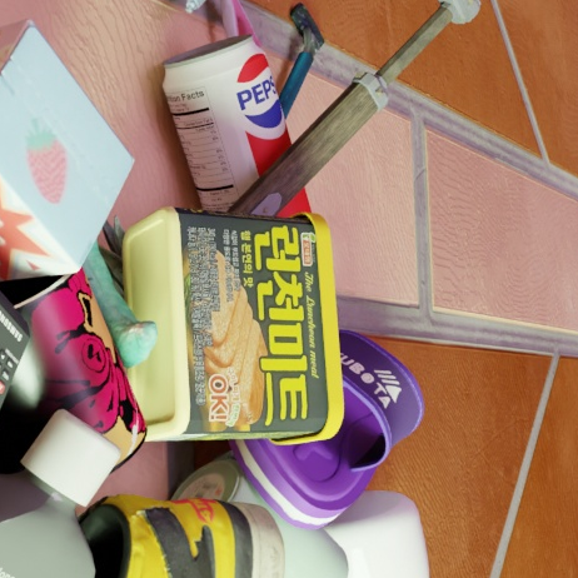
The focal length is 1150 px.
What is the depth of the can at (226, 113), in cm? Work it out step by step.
Edges: (184, 53), (233, 203)
Physical size ≈ 10.5 cm
Size in the image = √((233 − 184)² + (203 − 53)²) = 158 px
Depth = focal length × physical size / size in the image = 1150 × 10.5 / 158 = 76.4 cm
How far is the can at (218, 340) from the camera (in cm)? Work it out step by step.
Edges: (231, 215), (231, 439)
Physical size ≈ 12.7 cm
Size in the image = 439 − 215 = 224 px
Depth = focal length × physical size / size in the image = 1150 × 12.7 / 224 = 65.2 cm
